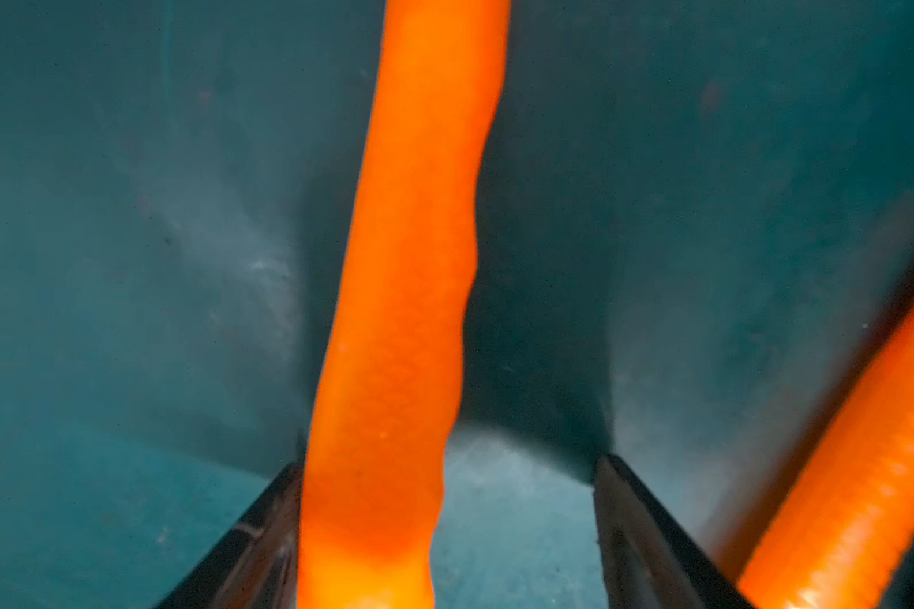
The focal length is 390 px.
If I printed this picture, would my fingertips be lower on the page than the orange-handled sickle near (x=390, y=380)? Yes
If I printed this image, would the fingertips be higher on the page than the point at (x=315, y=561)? Yes
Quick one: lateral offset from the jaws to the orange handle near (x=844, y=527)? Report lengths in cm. Right 8.9 centimeters
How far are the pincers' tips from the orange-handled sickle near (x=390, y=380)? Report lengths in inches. Around 1.9 inches
